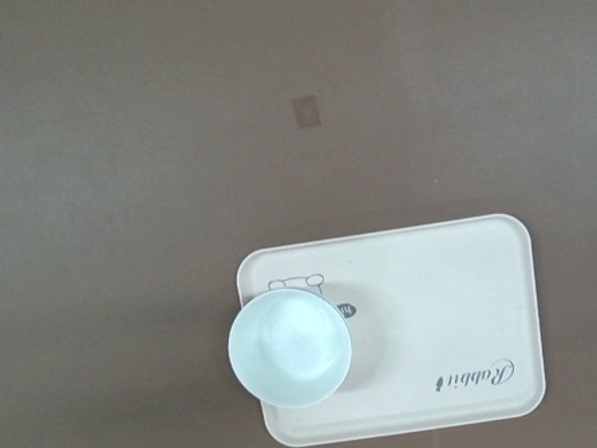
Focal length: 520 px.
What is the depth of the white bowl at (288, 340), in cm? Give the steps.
True size ≈ 11.9 cm
Opposite edges: (228, 348), (351, 348)
Apparent size = 351 − 228 = 123 px
Depth = focal length × true size / apparent size = 520 × 11.9 / 123 = 50.3 cm
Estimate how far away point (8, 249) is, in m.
0.542
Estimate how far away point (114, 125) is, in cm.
51.9
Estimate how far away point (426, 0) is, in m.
0.496
